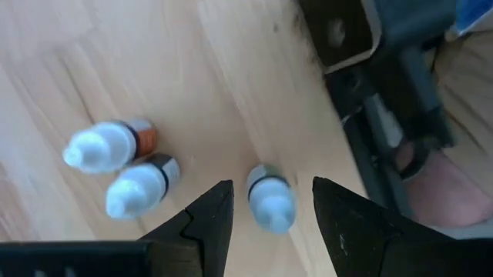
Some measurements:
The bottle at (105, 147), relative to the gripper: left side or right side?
Left.
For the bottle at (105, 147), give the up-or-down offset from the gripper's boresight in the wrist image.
Up by 2.6 centimetres.
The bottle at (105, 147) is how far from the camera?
Roughly 8.2 centimetres.
